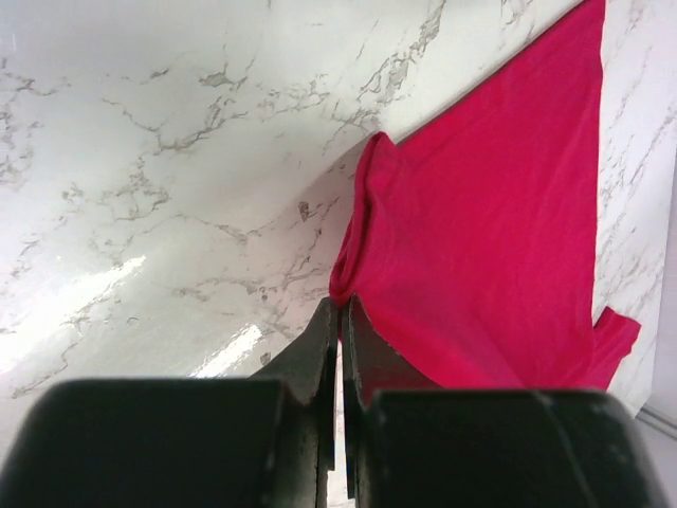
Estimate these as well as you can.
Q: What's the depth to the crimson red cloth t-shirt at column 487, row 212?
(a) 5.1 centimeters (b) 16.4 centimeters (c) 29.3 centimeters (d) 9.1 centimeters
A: c
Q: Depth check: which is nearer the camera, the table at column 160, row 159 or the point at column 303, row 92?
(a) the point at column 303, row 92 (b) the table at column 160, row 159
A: b
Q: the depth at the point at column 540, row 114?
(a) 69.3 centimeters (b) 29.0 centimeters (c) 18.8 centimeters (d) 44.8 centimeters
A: b
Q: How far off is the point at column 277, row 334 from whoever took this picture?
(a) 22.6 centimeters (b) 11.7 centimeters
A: a
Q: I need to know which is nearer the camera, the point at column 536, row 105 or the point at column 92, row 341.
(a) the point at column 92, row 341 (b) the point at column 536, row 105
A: a
